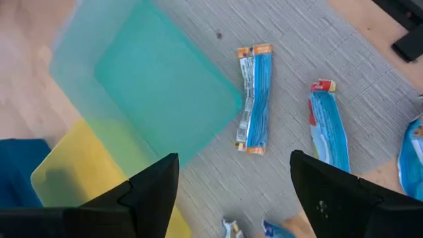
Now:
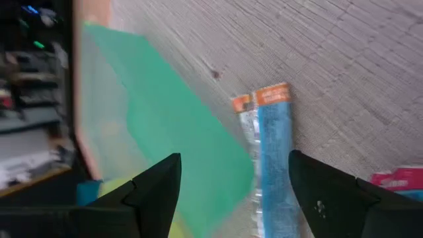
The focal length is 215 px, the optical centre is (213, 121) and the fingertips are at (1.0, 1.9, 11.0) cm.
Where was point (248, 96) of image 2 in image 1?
[248, 49]
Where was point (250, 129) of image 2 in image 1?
[246, 68]
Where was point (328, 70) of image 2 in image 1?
[293, 39]
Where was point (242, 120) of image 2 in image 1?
[241, 63]
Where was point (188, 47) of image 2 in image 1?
[197, 14]
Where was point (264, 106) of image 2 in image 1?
[258, 54]
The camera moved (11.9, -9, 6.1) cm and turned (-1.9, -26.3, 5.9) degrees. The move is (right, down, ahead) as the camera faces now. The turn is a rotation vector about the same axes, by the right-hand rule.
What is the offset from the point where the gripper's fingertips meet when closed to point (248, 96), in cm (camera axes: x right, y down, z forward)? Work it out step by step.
Match in image 1: (248, 49)
Lens distortion: small
With the camera's turn undone = (248, 49) rotated by (1.9, 26.3, -5.9) degrees = (357, 15)
Shift in x = 357 − 248 = 109 px
Pixels from centre = 357 − 213 = 144 px
Depth = (focal length × move right − pixels from centre × move ahead) ÷ shift = (215 × 11.9 − 144 × 6.1) ÷ 109 = (2558.5 − 878.4) ÷ 109 = 1680.1 ÷ 109 = 15.4 cm
Right of the camera = (x − centre x) × depth ÷ focal length = (248 − 213) × 15.4 ÷ 215 = 2.5 cm
Down from the camera = (y − centre y) × depth ÷ focal length = (96 − 121) × 15.4 ÷ 215 = -1.8 cm
From the fingertips = (right, down, depth) − fingertips = (2.5, -1.8, 15.4) − (1.0, 1.9, 11.0) = (1.5, -3.7, 4.4) cm
Between the fingers? no
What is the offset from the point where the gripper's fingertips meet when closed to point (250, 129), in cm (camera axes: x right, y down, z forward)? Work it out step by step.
Match in image 1: (246, 68)
Lens distortion: small
With the camera's turn undone = (246, 68) rotated by (1.9, 26.3, -5.9) degrees = (356, 39)
Shift in x = 356 − 250 = 106 px
Pixels from centre = 356 − 213 = 143 px
Depth = (focal length × move right − pixels from centre × move ahead) ÷ shift = (215 × 11.9 − 143 × 6.1) ÷ 106 = (2558.5 − 872.3) ÷ 106 = 1686.2 ÷ 106 = 15.9 cm
Right of the camera = (x − centre x) × depth ÷ focal length = (250 − 213) × 15.9 ÷ 215 = 2.7 cm
Down from the camera = (y − centre y) × depth ÷ focal length = (129 − 121) × 15.9 ÷ 215 = 0.6 cm
From the fingertips = (right, down, depth) − fingertips = (2.7, 0.6, 15.9) − (1.0, 1.9, 11.0) = (1.7, -1.3, 4.9) cm
Between the fingers? no
